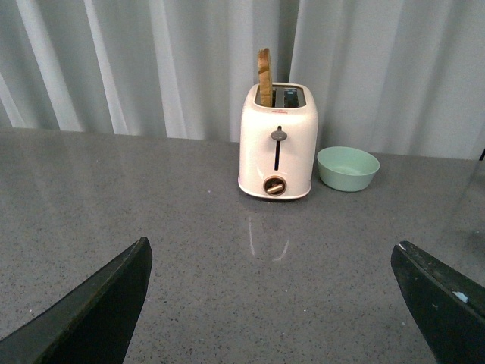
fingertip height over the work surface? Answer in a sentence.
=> The tips are 24 cm up.
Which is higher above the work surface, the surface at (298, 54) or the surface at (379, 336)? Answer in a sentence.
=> The surface at (298, 54) is higher.
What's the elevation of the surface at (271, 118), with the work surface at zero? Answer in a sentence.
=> Its height is 16 cm.
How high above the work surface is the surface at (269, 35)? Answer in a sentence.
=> It's 26 cm up.
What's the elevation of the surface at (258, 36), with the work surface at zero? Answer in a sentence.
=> Its height is 25 cm.
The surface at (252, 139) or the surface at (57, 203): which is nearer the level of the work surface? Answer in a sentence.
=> It's the surface at (57, 203).
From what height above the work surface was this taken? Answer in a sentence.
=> The camera is at 31 cm.
